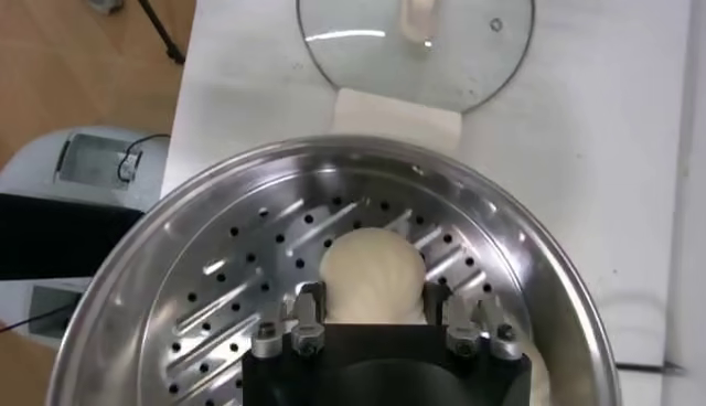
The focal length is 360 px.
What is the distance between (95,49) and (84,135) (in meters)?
0.441

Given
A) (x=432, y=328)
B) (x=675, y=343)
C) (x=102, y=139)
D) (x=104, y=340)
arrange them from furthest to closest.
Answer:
(x=102, y=139) > (x=675, y=343) > (x=104, y=340) > (x=432, y=328)

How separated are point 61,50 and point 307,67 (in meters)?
1.220

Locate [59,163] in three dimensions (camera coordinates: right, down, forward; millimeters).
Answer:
(-751, -103, 901)

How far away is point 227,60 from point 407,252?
0.333 metres

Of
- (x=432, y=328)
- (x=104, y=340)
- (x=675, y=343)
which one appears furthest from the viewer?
(x=675, y=343)

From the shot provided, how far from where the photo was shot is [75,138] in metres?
0.921

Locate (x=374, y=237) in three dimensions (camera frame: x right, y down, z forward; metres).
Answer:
(0.011, 0.022, 0.236)

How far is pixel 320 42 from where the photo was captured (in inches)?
16.63

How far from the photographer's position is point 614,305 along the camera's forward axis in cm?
41.2

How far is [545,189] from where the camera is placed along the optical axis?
41.8 centimetres

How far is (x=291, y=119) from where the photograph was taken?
0.424 m

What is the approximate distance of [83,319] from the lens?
18.9 cm

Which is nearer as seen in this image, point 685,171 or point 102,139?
point 685,171

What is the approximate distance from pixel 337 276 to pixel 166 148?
86.5 centimetres

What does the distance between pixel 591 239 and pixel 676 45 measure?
0.859ft

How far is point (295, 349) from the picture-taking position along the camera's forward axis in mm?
147

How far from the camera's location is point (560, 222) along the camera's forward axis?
1.367ft

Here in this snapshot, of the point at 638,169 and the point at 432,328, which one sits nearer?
the point at 432,328

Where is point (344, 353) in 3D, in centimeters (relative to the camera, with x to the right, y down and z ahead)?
(-0.5, 6.0, 14.6)

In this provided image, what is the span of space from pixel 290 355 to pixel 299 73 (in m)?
0.356

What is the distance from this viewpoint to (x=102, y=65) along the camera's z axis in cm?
116.9

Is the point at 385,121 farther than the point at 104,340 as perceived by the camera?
Yes
